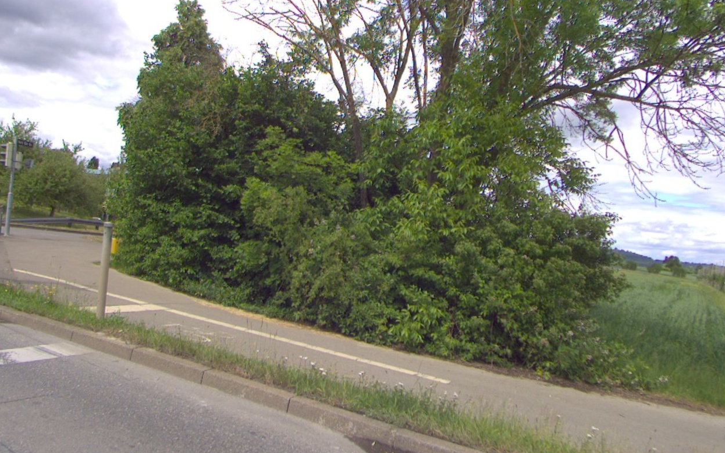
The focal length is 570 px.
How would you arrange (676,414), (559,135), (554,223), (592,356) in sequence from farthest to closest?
(559,135)
(554,223)
(592,356)
(676,414)

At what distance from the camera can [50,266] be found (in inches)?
539

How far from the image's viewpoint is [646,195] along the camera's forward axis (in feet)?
33.3

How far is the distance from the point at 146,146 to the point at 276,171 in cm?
485

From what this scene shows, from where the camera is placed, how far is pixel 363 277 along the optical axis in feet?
35.3

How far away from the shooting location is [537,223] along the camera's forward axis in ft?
33.7

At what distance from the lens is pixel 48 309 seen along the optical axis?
6.95 m

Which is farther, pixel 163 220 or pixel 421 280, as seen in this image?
pixel 163 220

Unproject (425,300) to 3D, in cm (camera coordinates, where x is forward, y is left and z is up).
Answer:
(1017, -110, -126)

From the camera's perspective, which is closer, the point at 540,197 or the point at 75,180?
the point at 540,197

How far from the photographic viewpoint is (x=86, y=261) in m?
16.0

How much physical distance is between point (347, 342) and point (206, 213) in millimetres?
4489

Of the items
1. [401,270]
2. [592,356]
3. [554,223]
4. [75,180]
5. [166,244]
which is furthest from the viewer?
[75,180]

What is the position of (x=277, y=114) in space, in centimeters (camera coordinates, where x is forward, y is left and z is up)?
(1344, 200, 254)

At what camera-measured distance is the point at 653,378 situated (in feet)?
33.3

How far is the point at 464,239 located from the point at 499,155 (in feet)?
6.40

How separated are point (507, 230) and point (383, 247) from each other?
2.37 meters

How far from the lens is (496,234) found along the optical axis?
10489 millimetres

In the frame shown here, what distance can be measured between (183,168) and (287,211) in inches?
131

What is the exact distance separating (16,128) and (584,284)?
50.3 m

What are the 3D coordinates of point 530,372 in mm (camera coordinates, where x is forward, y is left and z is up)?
(9996, -2850, -2401)

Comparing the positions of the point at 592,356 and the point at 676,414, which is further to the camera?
the point at 592,356

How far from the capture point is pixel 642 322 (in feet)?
69.0
